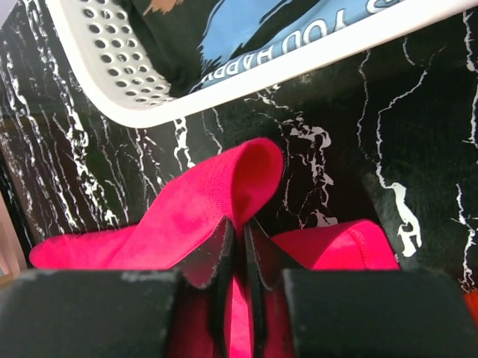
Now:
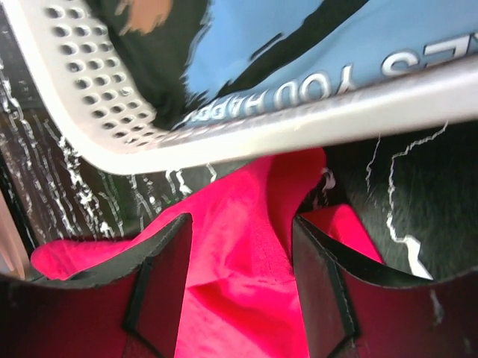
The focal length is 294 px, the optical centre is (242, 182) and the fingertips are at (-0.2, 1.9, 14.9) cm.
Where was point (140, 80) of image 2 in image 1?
[157, 58]
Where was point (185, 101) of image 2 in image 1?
[201, 68]
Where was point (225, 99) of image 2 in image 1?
[239, 58]
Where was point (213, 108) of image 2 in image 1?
[228, 66]
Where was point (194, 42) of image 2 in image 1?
[212, 13]
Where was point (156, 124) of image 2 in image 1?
[172, 94]
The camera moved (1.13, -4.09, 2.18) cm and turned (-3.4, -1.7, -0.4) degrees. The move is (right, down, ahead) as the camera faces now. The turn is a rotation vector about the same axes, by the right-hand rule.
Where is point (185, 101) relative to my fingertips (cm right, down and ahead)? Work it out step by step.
Same point in image 1: (201, 68)
Lens distortion: small
With the camera's turn undone = (201, 68) rotated by (3.4, 1.7, 0.4) degrees = (210, 48)
Parallax in y = 48 - 101 = -53 px
Pixels from centre = 48 - 182 = -134 px
Depth = (focal length * move down - pixels from centre * move ahead) / parallax = (294 * (-4.09) - (-134) * 2.18) / (-53) = (-1202.46 - (-292.12)) / (-53) = -910.34 / (-53) = 17.2 cm
Right of the camera = (x - centre x) * depth / focal length = (185 - 242) * 17.2 / 294 = -3.3 cm
Down from the camera = (y - centre y) * depth / focal length = (101 - 182) * 17.2 / 294 = -4.7 cm
Offset = (right, down, depth) - fingertips = (-3.3, -4.7, 17.2) - (-0.2, 1.9, 14.9) = (-3.1, -6.6, 2.3) cm
Between the fingers? no
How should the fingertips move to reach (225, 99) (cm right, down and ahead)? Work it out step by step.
Same point in image 1: (239, 58)
Lens distortion: small
With the camera's turn undone = (239, 58) rotated by (3.4, 1.7, 0.4) degrees = (249, 37)
Parallax in y = 37 - 99 = -62 px
Pixels from centre = 37 - 182 = -145 px
Depth = (focal length * move down - pixels from centre * move ahead) / parallax = (294 * (-4.09) - (-145) * 2.18) / (-62) = (-1202.46 - (-316.1)) / (-62) = -886.36 / (-62) = 14.3 cm
Right of the camera = (x - centre x) * depth / focal length = (225 - 242) * 14.3 / 294 = -0.8 cm
Down from the camera = (y - centre y) * depth / focal length = (99 - 182) * 14.3 / 294 = -4.0 cm
Offset = (right, down, depth) - fingertips = (-0.8, -4.0, 14.3) - (-0.2, 1.9, 14.9) = (-0.6, -5.9, -0.6) cm
Between the fingers? no
